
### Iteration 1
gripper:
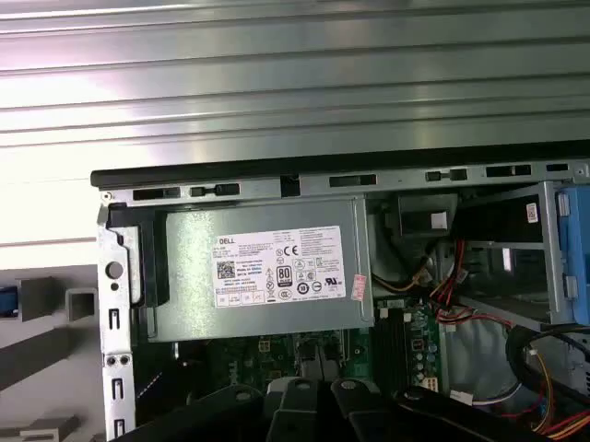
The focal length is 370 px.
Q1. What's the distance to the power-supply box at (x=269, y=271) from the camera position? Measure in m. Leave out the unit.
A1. 0.215

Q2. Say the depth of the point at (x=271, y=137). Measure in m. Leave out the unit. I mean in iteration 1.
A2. 0.378


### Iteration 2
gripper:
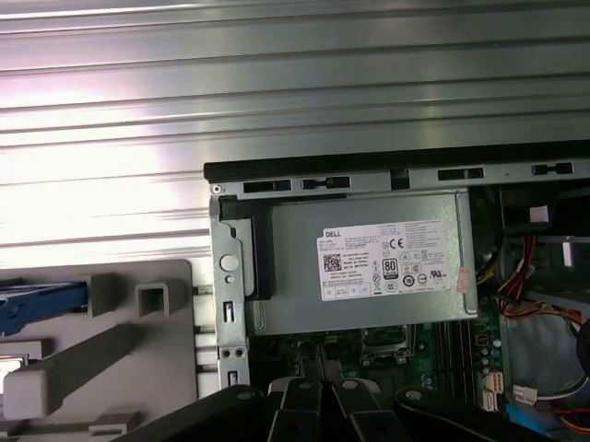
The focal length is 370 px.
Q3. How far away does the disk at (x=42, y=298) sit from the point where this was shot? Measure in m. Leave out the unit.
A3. 0.269


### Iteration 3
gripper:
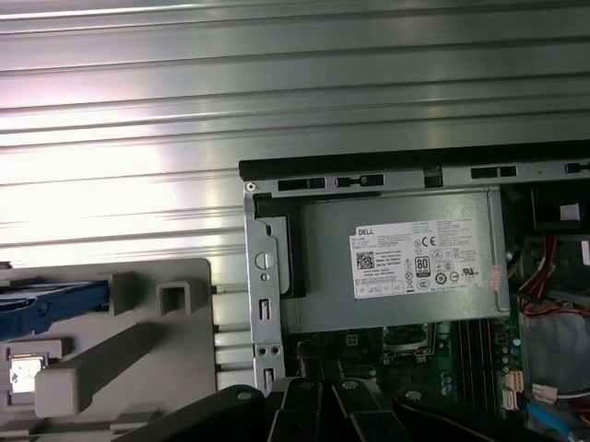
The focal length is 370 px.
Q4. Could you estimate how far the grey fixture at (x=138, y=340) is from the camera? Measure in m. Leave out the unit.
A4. 0.334

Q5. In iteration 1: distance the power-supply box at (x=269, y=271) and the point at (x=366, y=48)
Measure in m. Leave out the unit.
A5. 0.287

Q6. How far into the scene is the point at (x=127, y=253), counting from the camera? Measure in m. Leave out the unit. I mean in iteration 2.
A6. 0.371

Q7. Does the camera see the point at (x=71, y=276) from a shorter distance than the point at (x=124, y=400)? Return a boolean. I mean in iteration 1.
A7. false

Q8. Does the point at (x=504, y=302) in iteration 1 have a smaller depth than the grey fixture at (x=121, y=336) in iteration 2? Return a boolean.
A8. true

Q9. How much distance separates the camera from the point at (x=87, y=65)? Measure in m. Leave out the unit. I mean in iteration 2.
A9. 0.378

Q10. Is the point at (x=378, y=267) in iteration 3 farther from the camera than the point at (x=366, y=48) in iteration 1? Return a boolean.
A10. false

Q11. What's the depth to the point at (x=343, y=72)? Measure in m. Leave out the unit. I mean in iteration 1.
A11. 0.381

